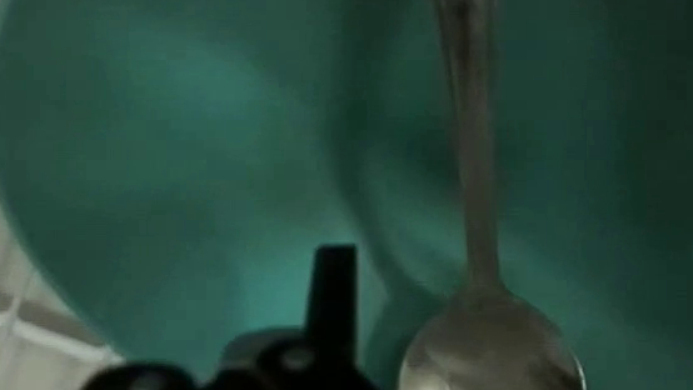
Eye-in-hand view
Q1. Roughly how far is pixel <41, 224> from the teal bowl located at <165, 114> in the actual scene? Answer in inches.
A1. ~1.2 inches

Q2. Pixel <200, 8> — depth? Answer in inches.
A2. It's about 6.4 inches away.

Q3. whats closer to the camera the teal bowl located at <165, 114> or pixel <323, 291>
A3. I'd say pixel <323, 291>.

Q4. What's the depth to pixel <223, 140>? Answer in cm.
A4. Approximately 18.8 centimeters.

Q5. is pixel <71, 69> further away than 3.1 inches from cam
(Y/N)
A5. Y

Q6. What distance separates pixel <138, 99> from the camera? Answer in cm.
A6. It's roughly 16.6 centimeters from the lens.

